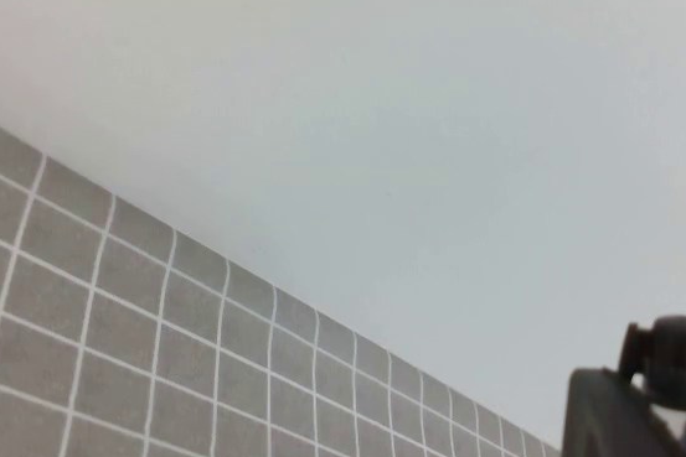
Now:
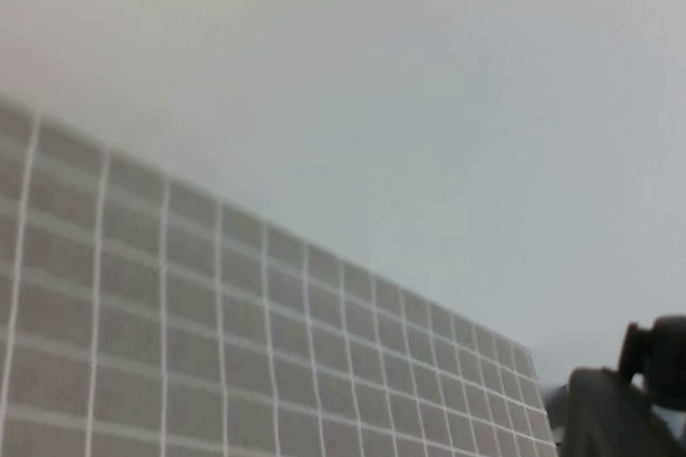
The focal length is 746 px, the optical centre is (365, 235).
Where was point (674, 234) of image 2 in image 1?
out of view
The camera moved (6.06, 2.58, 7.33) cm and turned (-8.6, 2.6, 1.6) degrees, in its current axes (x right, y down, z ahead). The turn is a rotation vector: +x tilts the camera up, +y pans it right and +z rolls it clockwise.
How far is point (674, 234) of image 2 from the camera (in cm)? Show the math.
In image 1: out of view, so can't triangulate
Depth by eye ≈ 59.8 cm
